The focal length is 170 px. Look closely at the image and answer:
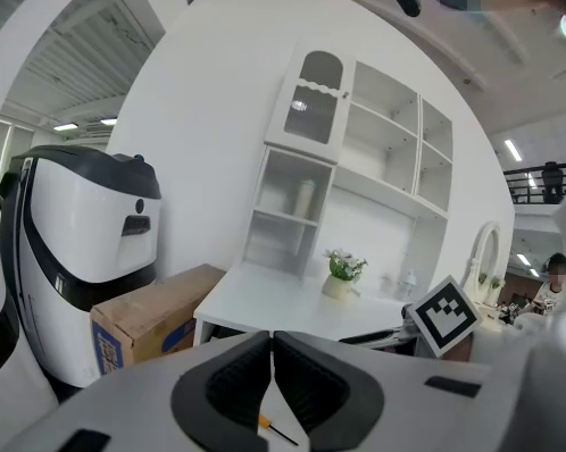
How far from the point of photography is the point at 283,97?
64.1 centimetres

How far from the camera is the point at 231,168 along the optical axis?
2.853 feet

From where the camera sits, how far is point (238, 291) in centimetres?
43.6

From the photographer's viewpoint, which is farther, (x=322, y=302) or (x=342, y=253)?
(x=342, y=253)

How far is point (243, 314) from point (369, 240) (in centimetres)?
84.2

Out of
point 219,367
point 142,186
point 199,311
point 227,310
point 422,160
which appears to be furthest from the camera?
point 422,160

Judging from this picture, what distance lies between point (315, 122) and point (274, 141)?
0.189m

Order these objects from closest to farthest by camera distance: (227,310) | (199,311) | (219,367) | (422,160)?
(219,367)
(199,311)
(227,310)
(422,160)

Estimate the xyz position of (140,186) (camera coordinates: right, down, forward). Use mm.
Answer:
(-500, -154, 498)

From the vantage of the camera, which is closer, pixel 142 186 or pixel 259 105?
pixel 142 186

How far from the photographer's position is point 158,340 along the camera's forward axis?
11.66 inches

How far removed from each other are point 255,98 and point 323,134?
0.532 m

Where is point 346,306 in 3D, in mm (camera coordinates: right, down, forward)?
(224, 274, 541)

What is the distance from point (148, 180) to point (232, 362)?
723mm

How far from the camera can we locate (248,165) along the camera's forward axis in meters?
0.875

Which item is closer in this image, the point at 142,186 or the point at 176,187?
the point at 142,186

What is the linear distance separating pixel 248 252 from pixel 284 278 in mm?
284

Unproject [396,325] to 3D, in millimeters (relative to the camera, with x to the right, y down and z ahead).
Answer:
(385, 320, 461)

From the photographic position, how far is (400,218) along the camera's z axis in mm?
947

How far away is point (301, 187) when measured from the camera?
77.0 cm

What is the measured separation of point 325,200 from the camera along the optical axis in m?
0.667

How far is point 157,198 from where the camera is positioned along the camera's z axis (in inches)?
24.88

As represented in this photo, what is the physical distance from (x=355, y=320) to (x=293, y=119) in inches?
29.36
